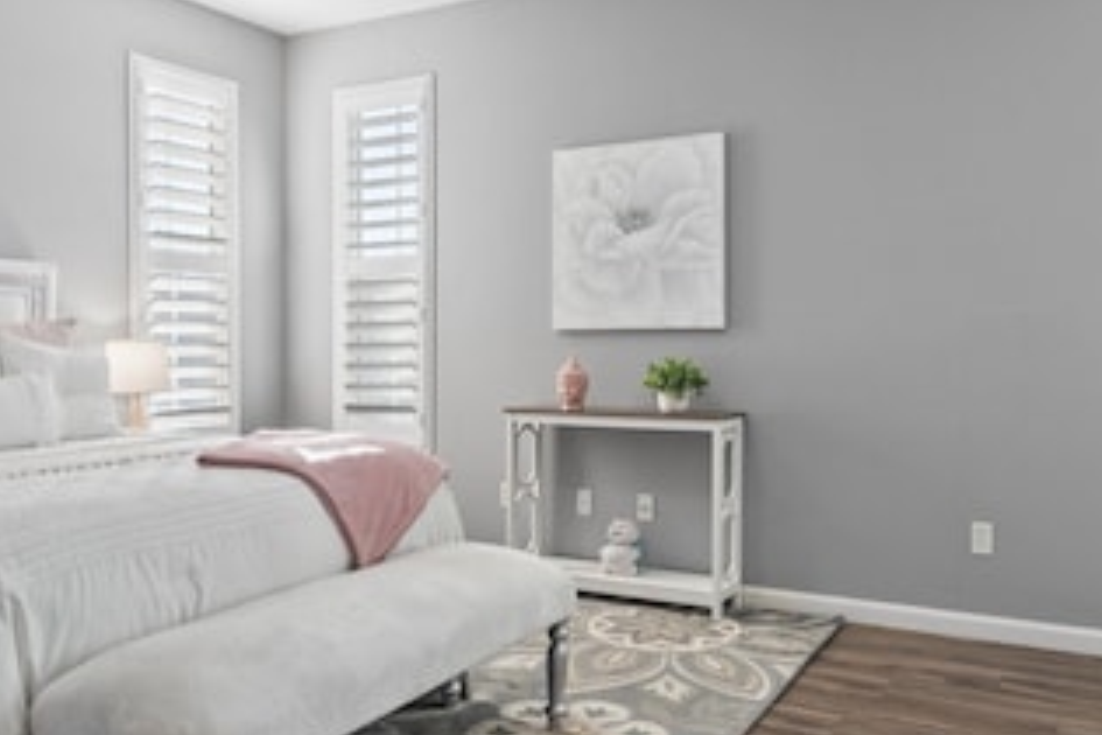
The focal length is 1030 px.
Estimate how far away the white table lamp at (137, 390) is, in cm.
434.0
